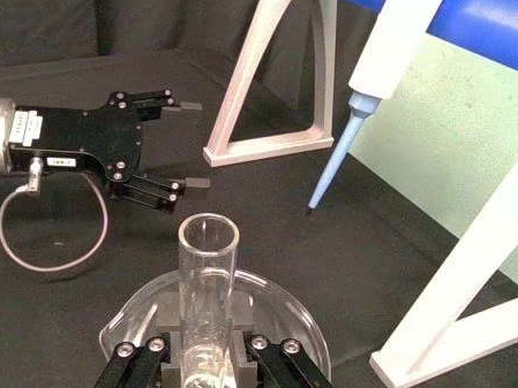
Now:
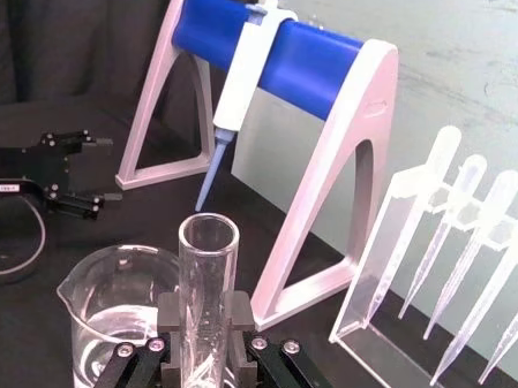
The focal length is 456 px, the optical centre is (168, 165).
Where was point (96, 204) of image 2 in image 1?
[174, 191]
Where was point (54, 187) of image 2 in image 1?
[120, 164]
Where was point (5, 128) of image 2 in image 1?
[81, 84]
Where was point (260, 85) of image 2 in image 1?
[430, 30]
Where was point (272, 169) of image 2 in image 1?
[396, 148]
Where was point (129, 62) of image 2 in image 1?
[229, 12]
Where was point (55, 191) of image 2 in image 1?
[121, 171]
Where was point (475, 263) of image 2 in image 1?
out of view
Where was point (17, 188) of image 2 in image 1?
[74, 162]
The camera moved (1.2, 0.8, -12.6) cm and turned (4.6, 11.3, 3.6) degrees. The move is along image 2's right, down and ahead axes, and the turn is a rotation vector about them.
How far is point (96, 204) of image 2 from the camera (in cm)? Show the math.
In image 1: (174, 191)
Lens distortion: small
With the camera's turn undone = (174, 191) rotated by (-4.6, -11.3, -3.6) degrees = (86, 231)
Shift in y = 231 - 204 = 27 px
Pixels from centre = 231 - 165 = 66 px
Depth = (focal length · move down - pixels from centre · move ahead) / shift = (456 · 0.8 - 66 · (-12.6)) / 27 = (364.8 - (-831.6)) / 27 = 1196.4 / 27 = 44.3 cm
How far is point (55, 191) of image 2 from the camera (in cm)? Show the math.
In image 1: (121, 171)
Lens distortion: small
With the camera's turn undone = (121, 171) rotated by (-4.6, -11.3, -3.6) degrees = (28, 215)
Shift in x = 28 - 55 = -27 px
Pixels from centre = 28 - 168 = -140 px
Depth = (focal length · move right - pixels from centre · move ahead) / shift = (456 · 1.2 - (-140) · (-12.6)) / (-27) = (547.2 - 1764) / (-27) = -1216.8 / (-27) = 45.1 cm
